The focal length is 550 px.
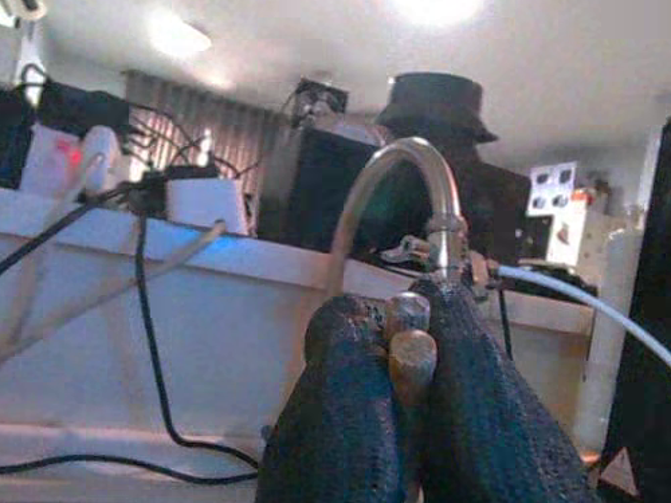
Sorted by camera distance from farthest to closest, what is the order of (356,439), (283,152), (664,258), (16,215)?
(283,152) > (664,258) > (16,215) > (356,439)

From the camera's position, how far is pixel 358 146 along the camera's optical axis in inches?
24.46

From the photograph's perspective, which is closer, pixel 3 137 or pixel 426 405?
pixel 426 405

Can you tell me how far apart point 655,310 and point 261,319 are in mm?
395

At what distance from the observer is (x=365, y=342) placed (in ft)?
0.25

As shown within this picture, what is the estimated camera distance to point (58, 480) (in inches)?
17.77

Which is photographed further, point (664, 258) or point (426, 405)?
point (664, 258)

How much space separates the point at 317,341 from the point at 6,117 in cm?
50.8

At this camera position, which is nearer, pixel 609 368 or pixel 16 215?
pixel 16 215

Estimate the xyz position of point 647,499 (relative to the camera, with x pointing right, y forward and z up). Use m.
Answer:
(0.298, 0.493, -0.237)

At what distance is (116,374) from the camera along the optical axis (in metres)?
0.48

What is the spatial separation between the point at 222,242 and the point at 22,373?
0.20m

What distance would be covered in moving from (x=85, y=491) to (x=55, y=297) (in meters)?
0.17

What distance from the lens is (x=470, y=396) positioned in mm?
66

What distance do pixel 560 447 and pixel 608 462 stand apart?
0.58m

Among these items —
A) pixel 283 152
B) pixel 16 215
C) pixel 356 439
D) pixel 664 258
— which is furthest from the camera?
pixel 283 152

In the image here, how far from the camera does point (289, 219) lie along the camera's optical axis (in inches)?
23.84

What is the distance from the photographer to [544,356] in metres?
0.66

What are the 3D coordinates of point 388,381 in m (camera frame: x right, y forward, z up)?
(0.007, 0.073, -0.018)

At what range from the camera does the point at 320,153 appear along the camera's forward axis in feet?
2.00

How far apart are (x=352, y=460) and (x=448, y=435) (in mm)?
13

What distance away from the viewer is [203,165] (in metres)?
0.47

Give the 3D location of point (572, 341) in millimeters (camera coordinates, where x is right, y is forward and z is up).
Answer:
(298, 664, -114)
